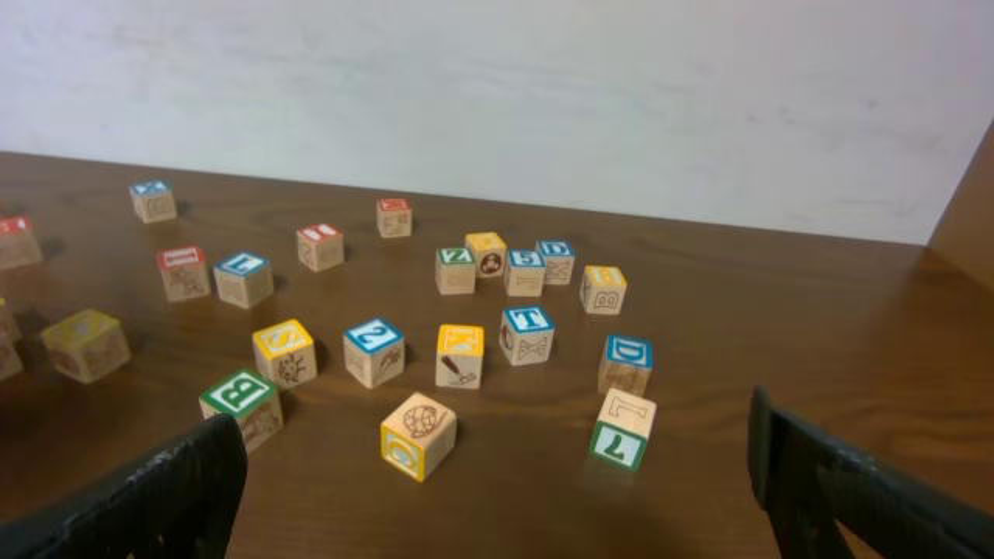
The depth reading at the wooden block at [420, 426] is 271 mm.
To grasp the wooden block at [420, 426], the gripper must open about 37 mm.
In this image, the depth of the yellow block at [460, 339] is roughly 336 mm.
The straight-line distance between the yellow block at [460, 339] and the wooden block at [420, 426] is 78 mm.
